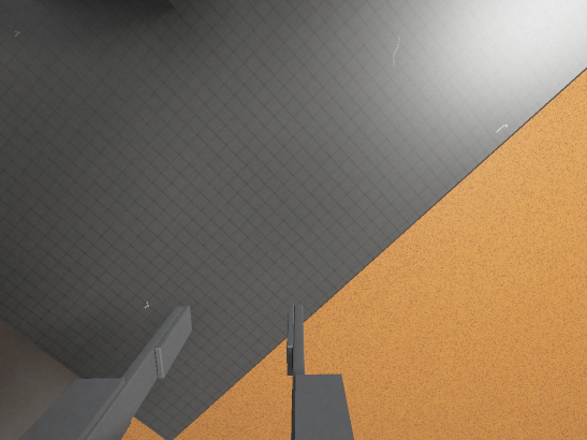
Estimate the camera's range to the surface at (536, 391). I need it in meters. Reply in plain English.

Looks like 1.165 m.

In terms of depth, which comes first from the camera: the surface at (395, 400) or the surface at (248, 149)? Reply in plain English.

The nearer one is the surface at (248, 149).

Report the depth value at the surface at (159, 156). I need it in meters. Reply in plain English.

I'd say 0.220 m.

How far apart, point to point, are the surface at (466, 290) and the surface at (70, 148) in meters? Reply in plain English.

approx 1.169 m

quick check: the surface at (70, 148) or the surface at (539, 394) closer to cam? Reply in plain English.

The surface at (70, 148) is closest.

Tell me how far into the scene the surface at (466, 290) sits, measured from the camera. I need it in meters. Reply in plain English.

Roughly 1.078 m.

